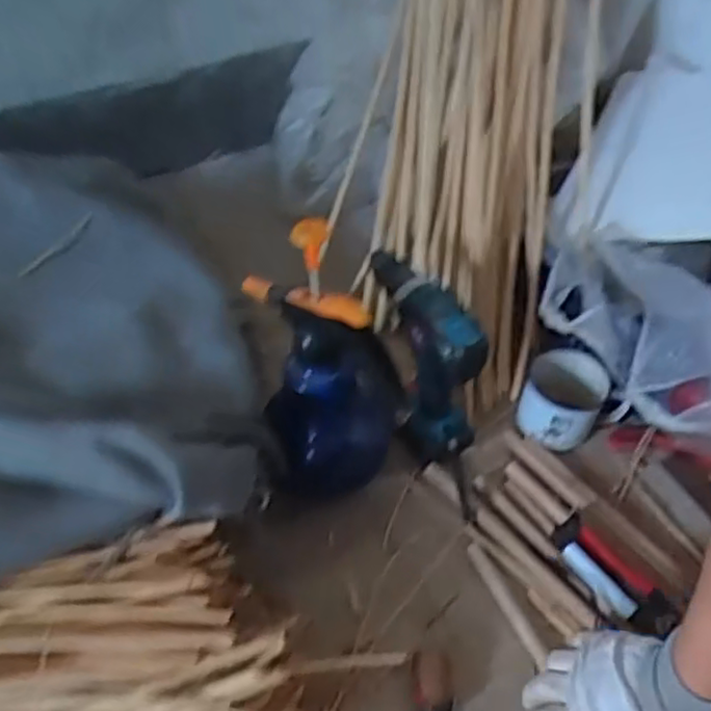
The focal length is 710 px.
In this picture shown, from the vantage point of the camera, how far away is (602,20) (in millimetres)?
894

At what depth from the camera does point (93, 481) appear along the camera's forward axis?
59.6 cm

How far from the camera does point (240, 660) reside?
56.1cm

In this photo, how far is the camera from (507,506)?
0.792 meters

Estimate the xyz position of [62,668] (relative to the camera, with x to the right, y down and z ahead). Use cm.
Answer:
(-23.4, 25.1, 56.4)

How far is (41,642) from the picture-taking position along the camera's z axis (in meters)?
0.570

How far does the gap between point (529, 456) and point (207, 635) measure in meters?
0.425

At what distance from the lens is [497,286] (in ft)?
2.870

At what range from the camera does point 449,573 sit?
74.2 cm

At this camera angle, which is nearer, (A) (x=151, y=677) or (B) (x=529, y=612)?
(A) (x=151, y=677)

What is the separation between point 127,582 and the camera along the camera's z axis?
0.595 meters

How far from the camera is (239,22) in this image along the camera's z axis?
1.076m

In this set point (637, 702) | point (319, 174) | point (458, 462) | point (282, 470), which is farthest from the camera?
point (319, 174)

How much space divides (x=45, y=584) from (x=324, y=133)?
0.701 meters

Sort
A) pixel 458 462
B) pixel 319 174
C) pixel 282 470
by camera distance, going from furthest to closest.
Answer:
pixel 319 174 → pixel 458 462 → pixel 282 470

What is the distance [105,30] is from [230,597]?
797mm

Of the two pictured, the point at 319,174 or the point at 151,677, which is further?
the point at 319,174

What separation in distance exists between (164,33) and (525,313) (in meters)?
0.693

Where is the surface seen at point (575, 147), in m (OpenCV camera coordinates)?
(0.293, -0.278, 0.939)

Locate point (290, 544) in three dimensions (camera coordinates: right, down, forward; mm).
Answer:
(-71, 205, 766)

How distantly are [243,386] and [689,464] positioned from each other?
52.6cm

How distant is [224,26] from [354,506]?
765 millimetres

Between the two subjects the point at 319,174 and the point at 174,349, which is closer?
the point at 174,349
